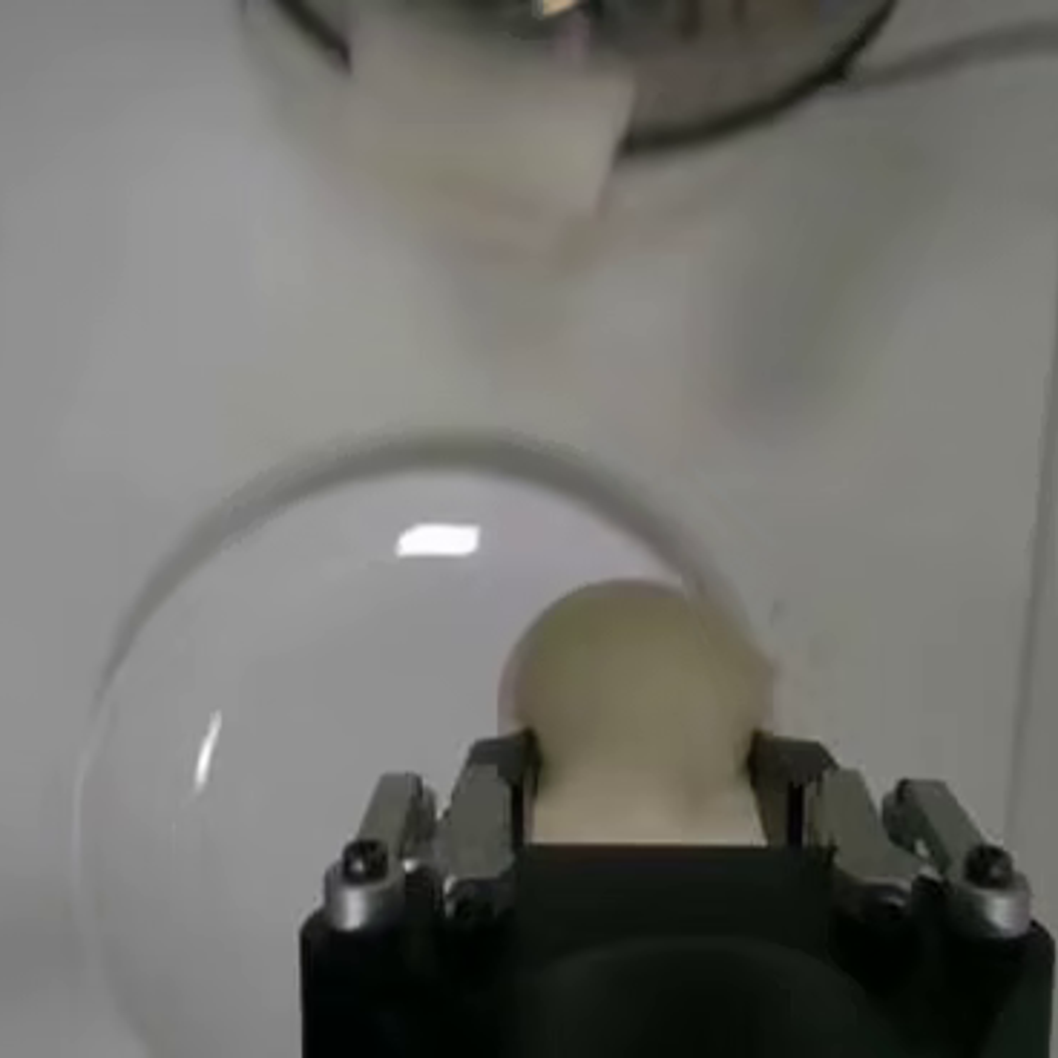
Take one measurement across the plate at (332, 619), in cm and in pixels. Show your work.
True size ≈ 31.5 cm
Edges: (94, 950), (563, 452)
Apparent size = √((563 - 94)² + (950 - 452)²) = 684 px
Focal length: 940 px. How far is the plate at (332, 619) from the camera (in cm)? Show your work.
Distance = focal length · true size / apparent size = 940 · 31.5 / 684 = 43.3 cm
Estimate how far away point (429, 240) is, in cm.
47.2
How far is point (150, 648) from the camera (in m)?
0.42
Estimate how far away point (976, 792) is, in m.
0.51
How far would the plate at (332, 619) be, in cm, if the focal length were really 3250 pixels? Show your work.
Distance = focal length · true size / apparent size = 3250 · 31.5 / 684 = 149.7 cm
